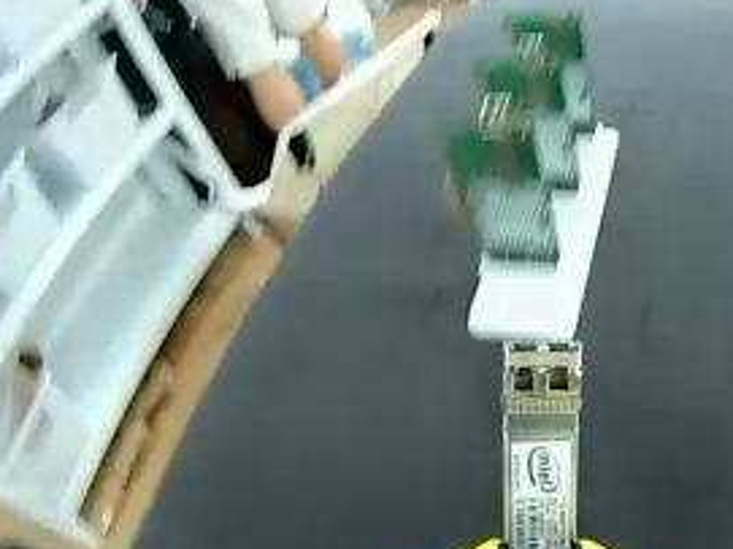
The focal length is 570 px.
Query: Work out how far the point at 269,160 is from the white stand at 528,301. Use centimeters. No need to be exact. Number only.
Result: 172
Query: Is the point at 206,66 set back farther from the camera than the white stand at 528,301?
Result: Yes.
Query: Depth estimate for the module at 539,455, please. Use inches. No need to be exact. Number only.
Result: 4
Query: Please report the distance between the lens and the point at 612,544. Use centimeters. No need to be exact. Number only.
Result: 27
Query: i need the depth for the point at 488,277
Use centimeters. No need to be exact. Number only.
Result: 41
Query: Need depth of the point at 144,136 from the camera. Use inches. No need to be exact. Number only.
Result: 62
